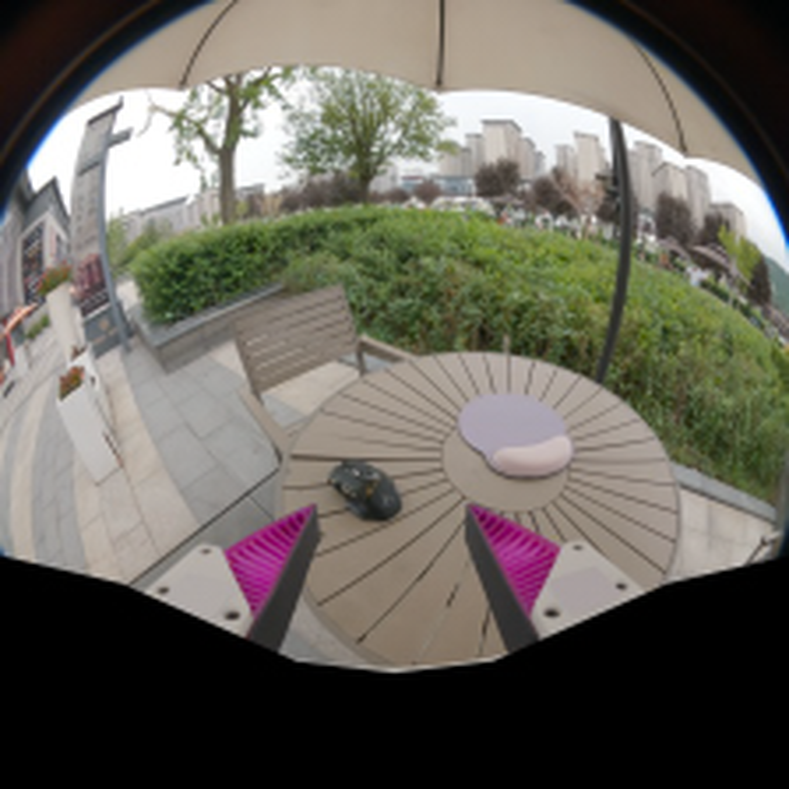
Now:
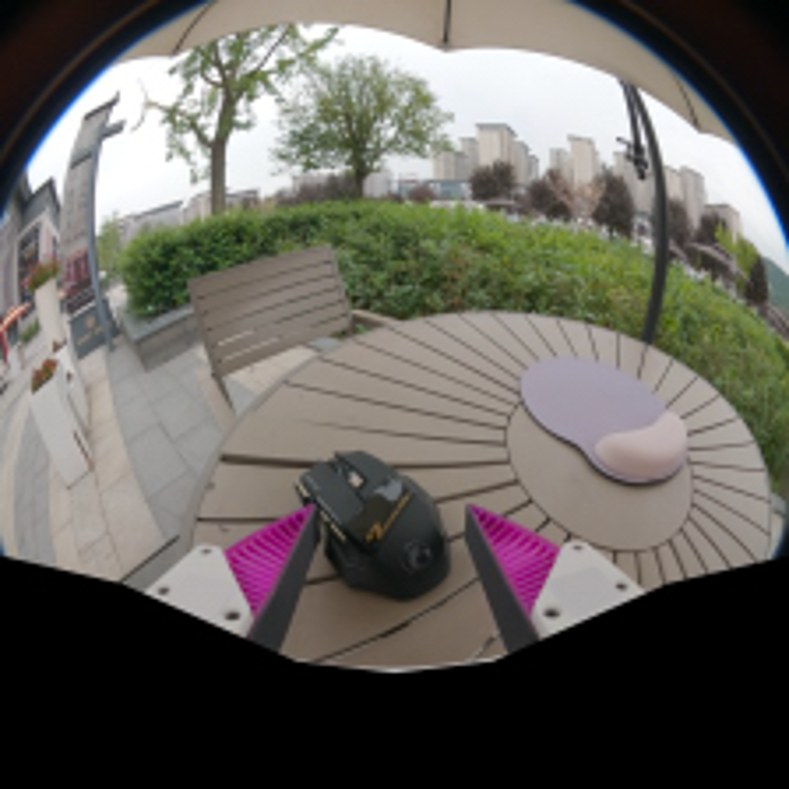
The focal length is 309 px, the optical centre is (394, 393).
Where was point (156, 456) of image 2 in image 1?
[186, 452]
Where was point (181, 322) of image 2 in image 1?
[199, 329]
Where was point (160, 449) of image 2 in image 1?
[189, 446]
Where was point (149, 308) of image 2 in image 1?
[167, 315]
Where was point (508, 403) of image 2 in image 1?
[449, 426]
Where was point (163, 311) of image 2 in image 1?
[181, 318]
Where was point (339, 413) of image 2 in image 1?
[354, 432]
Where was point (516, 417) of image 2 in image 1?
[451, 436]
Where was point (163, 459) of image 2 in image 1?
[193, 455]
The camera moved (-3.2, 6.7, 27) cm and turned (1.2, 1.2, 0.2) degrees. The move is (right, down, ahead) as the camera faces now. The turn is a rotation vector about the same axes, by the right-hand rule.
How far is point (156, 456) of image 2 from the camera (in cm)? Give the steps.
In image 1: (186, 452)
Lens distortion: too large to triangulate
Estimated depth ~ 128.4 cm
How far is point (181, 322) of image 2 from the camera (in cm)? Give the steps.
In image 1: (199, 329)
Lens distortion: too large to triangulate
Estimated depth ~ 223.7 cm
